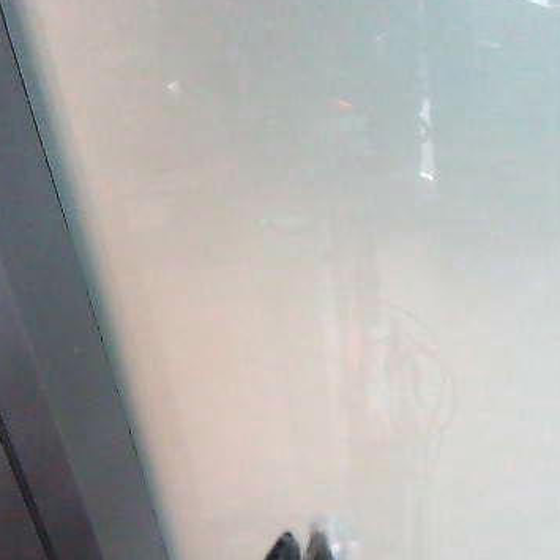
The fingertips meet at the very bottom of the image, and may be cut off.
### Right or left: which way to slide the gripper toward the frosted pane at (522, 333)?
Going by the photo, right.

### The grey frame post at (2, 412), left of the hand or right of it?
Hmm, left.

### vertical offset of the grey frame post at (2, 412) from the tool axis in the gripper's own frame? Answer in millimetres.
Move 157 mm down.

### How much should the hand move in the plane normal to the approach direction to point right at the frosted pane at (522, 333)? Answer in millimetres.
Go 74 mm right and 117 mm down.

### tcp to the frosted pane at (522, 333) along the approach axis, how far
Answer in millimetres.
I'd say 205 mm.

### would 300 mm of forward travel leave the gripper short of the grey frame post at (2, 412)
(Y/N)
N.

